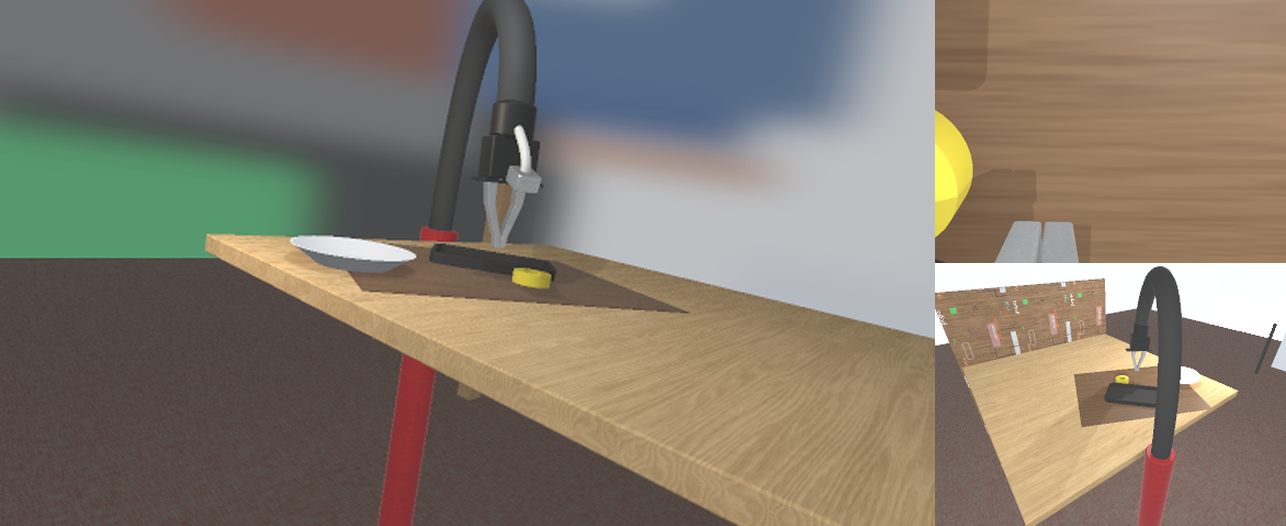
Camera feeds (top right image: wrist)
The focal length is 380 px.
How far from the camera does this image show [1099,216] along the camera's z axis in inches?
6.91

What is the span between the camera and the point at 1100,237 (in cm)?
18.0

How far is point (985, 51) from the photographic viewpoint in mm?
145

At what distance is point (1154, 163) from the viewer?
0.544 ft

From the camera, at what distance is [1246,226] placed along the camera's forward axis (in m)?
0.179

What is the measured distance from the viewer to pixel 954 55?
146mm
